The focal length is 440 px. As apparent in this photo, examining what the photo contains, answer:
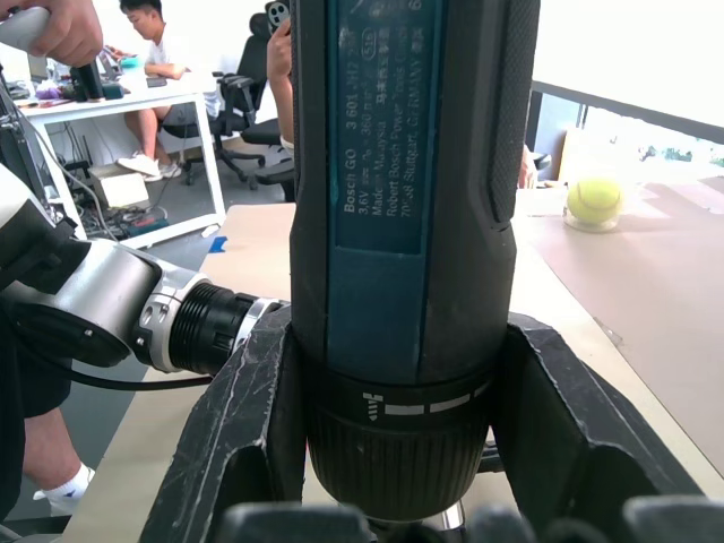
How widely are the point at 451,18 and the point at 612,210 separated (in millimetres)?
560

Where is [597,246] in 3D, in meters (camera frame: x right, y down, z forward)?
(0.282, -0.024, 0.522)

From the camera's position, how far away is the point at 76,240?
0.27 meters

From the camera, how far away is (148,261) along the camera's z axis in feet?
0.92

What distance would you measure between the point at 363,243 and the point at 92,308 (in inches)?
9.61

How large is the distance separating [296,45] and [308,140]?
0.01 m

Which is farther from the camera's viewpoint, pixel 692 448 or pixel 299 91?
pixel 692 448

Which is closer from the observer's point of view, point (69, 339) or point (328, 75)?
point (328, 75)

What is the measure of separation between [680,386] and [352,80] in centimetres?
38.0

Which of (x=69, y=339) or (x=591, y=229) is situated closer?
(x=69, y=339)

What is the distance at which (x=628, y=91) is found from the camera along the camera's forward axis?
1.03m

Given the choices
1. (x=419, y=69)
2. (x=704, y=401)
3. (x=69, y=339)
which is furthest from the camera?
(x=704, y=401)

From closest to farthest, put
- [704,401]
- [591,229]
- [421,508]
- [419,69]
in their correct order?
[419,69]
[421,508]
[704,401]
[591,229]

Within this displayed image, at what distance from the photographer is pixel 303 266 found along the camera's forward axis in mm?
70

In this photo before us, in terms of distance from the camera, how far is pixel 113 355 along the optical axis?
266mm

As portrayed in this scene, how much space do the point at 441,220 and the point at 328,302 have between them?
0.85 inches

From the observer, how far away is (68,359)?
11.08 inches

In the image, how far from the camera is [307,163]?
6.5 cm

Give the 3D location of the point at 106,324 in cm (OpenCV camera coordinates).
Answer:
(-14.7, 3.4, 25.4)

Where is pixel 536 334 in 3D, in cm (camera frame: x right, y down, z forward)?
(2.9, 1.1, 7.4)

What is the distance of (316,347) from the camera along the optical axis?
73 millimetres

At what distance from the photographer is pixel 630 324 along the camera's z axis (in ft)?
1.30

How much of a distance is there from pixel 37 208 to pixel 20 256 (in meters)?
0.03
